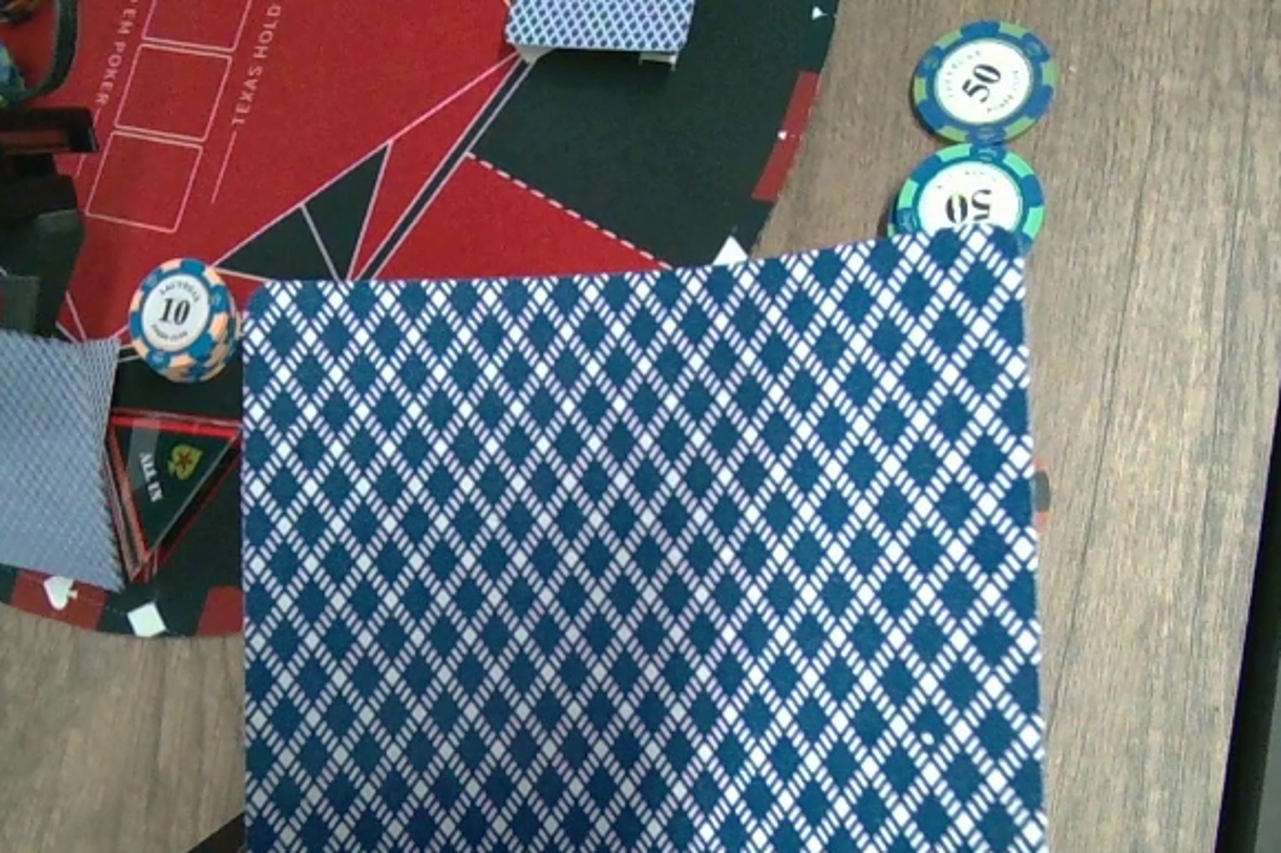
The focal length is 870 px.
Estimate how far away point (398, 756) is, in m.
0.07
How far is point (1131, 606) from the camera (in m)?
0.24
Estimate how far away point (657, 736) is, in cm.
6.4
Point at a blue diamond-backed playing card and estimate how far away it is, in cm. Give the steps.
Pixel: (646, 637)
Edge pixels: (247, 640), (1037, 631)
Apparent span = √((1037 - 247)² + (640 - 631)²) = 790 px
True span ≈ 6.0 cm
Distance = focal length · true span / apparent span = 870 · 6.0 / 790 = 6.6 cm
